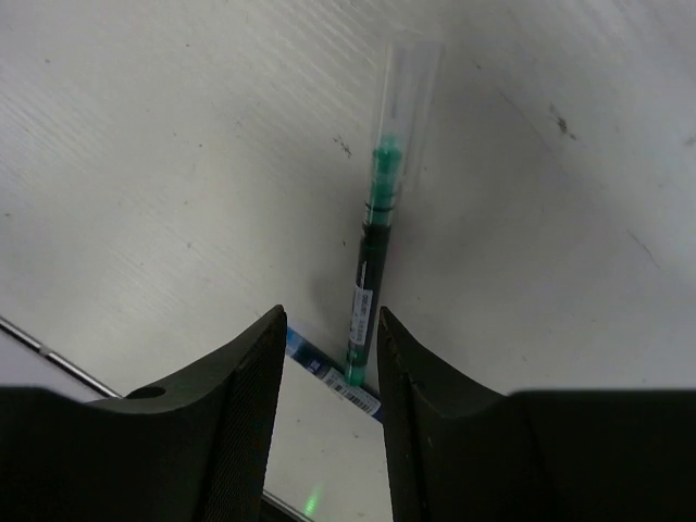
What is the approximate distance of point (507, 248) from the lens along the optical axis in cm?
13.9

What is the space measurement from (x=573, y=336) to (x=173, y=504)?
0.140 meters

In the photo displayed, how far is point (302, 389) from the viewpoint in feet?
0.723

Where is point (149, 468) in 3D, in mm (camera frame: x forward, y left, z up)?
(54, 26, -26)

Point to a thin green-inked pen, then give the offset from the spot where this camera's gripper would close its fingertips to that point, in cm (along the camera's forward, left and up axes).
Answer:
(376, 219), offset (-1.1, -1.6, 3.2)

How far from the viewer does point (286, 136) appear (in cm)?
13.8

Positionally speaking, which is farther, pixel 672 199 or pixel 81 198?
pixel 81 198

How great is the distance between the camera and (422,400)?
70 mm

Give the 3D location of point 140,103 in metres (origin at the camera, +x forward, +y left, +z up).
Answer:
(0.146, 0.072, 0.057)

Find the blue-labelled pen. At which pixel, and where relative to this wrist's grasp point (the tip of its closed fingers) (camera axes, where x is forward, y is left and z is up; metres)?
(337, 381), offset (0.047, -0.001, -0.036)

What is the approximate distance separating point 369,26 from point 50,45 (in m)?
0.111

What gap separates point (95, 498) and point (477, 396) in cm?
5.8

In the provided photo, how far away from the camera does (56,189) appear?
7.26 inches

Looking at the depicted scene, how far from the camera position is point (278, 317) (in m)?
0.133

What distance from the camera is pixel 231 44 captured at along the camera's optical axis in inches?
4.93

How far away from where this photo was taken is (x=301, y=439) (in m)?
0.251

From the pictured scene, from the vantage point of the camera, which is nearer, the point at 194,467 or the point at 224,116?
the point at 194,467

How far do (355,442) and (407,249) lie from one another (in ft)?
0.443

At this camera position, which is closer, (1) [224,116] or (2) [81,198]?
(1) [224,116]
